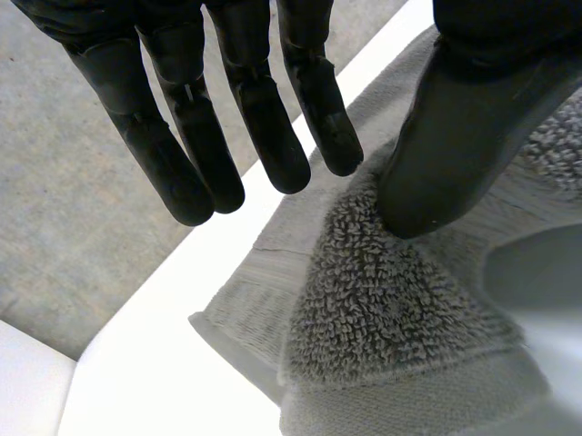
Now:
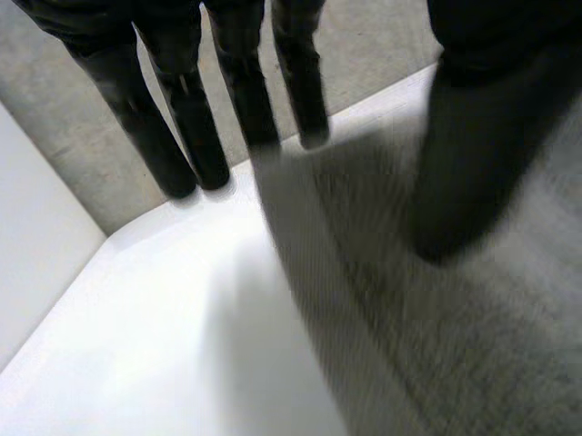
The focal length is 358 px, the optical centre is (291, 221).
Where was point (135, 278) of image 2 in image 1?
[121, 382]
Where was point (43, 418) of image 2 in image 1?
out of view
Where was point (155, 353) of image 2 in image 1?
[160, 422]
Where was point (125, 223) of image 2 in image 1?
[88, 343]
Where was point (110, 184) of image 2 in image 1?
[64, 315]
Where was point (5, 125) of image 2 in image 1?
out of view
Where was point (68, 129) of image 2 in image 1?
[10, 284]
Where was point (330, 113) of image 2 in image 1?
hidden
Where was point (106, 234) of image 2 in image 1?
[75, 359]
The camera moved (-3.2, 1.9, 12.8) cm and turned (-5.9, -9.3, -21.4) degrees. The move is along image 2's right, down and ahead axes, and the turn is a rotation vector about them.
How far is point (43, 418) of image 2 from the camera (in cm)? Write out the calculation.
Match in image 1: out of view, so can't triangulate
Estimated depth ≈ 20.9 cm
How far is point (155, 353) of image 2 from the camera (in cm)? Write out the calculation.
Match in image 1: (160, 422)
Lens distortion: small
With the camera's turn undone = (160, 422) rotated by (5.9, 9.3, 21.4) degrees = (175, 323)
Parallax in y = 323 − 353 = -30 px
Pixels from centre = 323 − 221 = 102 px
Depth = (focal length × move down − pixels from centre × move ahead) ÷ parallax = (358 × 1.9 − 102 × 12.8) ÷ (-30) = (680.2 − 1305.6) ÷ (-30) = -625.4 ÷ (-30) = 20.8 cm
